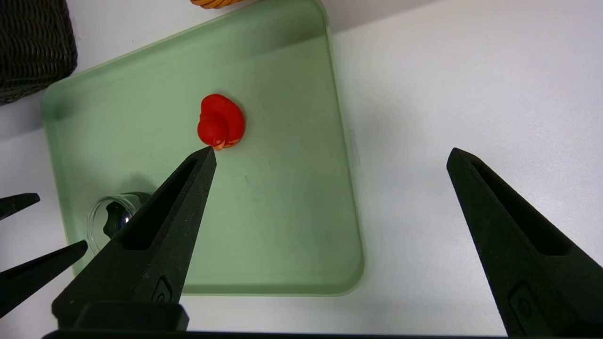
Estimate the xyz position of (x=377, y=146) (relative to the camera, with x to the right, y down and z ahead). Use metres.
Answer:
(0.062, -0.021, 0.261)

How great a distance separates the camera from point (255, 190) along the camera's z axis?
0.997 feet

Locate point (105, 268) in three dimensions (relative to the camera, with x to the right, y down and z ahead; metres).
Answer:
(-0.045, 0.022, 0.069)

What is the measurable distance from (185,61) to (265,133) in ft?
0.401

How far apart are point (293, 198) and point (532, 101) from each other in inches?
8.05

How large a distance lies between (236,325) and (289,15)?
317 mm

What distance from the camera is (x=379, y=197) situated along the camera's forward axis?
0.263 meters

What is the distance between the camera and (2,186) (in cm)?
45.6

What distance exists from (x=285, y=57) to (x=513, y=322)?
10.32 inches

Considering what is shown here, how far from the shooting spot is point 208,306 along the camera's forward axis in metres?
0.337

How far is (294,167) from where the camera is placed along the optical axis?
288mm

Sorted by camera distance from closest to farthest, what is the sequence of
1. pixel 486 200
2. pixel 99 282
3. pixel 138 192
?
1. pixel 99 282
2. pixel 486 200
3. pixel 138 192

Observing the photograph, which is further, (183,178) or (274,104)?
(274,104)

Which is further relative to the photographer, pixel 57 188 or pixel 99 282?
pixel 57 188

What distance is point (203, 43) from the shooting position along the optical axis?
1.024 ft

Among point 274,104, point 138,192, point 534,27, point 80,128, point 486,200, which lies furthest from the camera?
point 80,128

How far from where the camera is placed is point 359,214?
268mm

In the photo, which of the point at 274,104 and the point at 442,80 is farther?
the point at 274,104

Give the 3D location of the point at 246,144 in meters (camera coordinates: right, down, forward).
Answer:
(-0.057, -0.026, 0.303)

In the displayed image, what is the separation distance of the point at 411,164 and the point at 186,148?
229 mm

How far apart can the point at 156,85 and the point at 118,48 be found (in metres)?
0.076

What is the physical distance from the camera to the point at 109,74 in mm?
361

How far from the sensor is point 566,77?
212mm
